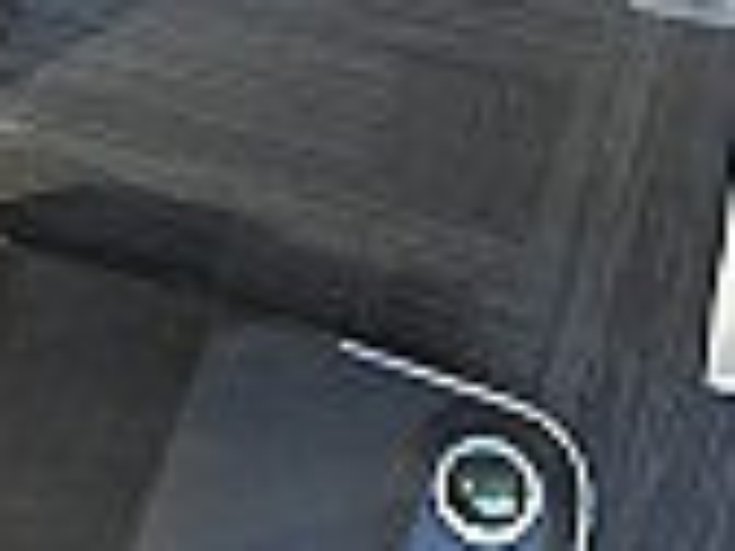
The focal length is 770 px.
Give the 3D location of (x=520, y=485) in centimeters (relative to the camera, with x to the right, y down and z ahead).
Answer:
(8.0, 11.3, 42.4)

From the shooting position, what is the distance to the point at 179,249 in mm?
749

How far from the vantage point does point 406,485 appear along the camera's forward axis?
0.437 m

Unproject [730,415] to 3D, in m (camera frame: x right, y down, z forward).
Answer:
(0.309, 0.121, 0.708)

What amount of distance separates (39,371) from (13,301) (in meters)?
0.060

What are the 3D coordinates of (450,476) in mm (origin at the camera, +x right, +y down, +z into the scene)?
(44, 111, 431)

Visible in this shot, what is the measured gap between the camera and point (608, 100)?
2.555ft

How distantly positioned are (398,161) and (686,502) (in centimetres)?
39.7

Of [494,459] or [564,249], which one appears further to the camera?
[564,249]

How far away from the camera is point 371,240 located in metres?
0.750

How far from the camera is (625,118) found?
2.545ft

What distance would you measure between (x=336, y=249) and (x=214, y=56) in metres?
0.249

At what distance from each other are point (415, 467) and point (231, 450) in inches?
4.18

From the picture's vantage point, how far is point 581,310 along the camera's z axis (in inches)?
28.91

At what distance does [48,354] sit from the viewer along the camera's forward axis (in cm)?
49.9

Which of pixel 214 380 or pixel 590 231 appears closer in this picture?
pixel 214 380

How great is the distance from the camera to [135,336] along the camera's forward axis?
0.509m

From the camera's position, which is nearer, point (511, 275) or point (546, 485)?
point (546, 485)

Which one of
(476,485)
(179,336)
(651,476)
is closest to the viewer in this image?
(476,485)

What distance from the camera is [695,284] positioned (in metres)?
0.738

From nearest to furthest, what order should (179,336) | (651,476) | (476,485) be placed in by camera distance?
(476,485)
(179,336)
(651,476)

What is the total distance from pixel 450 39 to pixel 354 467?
0.508m

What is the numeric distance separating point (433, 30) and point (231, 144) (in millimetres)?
236
